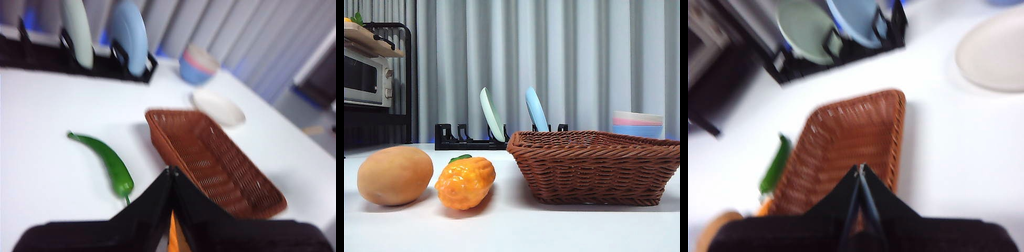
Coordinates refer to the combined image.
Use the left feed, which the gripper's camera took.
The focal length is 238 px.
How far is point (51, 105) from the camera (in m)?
0.477
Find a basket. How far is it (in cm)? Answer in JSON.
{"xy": [215, 158], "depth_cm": 53.5}
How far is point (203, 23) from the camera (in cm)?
101.7
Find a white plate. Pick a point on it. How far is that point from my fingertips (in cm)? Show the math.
Where the fingertips would meet: at (171, 174), depth ≈ 13.3 cm
White plate: at (218, 106), depth ≈ 83.1 cm
Forward = object depth - fingertip depth = 83.1 - 13.3 = 69.8 cm
Right of the fingertips ≈ 16.1 cm
Down from the fingertips ≈ -9.5 cm
Distance = √(forward² + right² + down²) = √(69.8² + 16.1² + (-9.5)²) = 72.3 cm
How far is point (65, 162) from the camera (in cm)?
39.1
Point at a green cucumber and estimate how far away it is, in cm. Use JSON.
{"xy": [107, 160], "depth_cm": 39.9}
